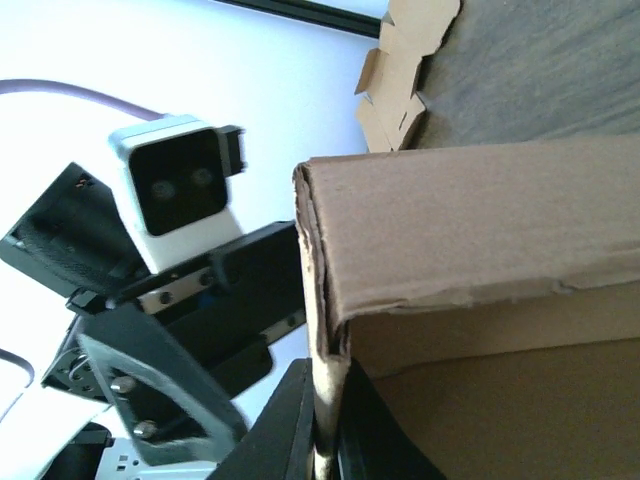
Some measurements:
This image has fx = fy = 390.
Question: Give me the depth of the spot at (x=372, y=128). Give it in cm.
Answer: 72.5

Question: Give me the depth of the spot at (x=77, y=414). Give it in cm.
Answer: 31.6

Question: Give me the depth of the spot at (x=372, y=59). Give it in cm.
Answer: 73.3

